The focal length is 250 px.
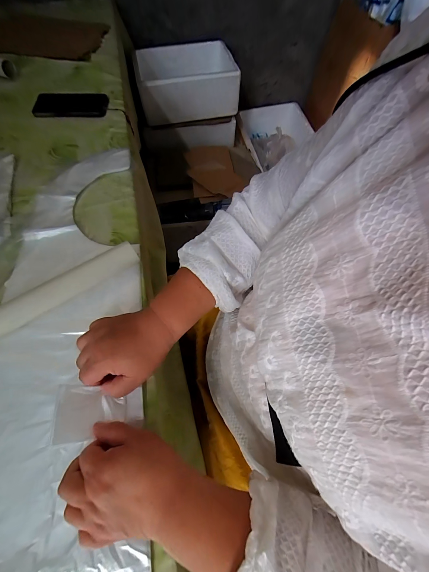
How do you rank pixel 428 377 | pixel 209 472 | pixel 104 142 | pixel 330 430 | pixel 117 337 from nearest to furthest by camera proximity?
pixel 428 377 < pixel 330 430 < pixel 117 337 < pixel 209 472 < pixel 104 142

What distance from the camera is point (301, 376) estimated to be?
204 mm

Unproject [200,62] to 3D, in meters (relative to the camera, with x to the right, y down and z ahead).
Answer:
(-0.054, -0.834, 0.924)

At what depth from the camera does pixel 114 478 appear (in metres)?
0.25

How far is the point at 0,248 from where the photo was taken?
0.42m

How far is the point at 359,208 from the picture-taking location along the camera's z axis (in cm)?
17.6

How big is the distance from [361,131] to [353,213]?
0.203ft

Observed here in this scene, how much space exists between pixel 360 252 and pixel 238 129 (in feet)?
4.01

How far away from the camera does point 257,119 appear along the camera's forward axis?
1368mm

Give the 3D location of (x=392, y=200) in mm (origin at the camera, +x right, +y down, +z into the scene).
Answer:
(115, -55, 160)

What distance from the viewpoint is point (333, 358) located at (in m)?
0.18

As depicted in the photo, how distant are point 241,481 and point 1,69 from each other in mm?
1005

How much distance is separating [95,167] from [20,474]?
0.51 m

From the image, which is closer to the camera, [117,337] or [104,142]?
[117,337]

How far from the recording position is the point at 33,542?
10.61 inches

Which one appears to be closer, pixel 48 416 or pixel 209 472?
pixel 48 416

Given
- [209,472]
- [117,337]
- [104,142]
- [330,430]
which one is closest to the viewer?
[330,430]

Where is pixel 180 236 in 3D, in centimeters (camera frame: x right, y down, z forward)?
(-13.4, -19.3, 96.9)

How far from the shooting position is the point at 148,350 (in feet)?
0.99

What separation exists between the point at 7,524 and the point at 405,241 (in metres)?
0.47

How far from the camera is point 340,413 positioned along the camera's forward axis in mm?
173

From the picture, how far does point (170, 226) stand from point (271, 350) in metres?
0.81

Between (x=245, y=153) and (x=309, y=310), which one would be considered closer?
(x=309, y=310)
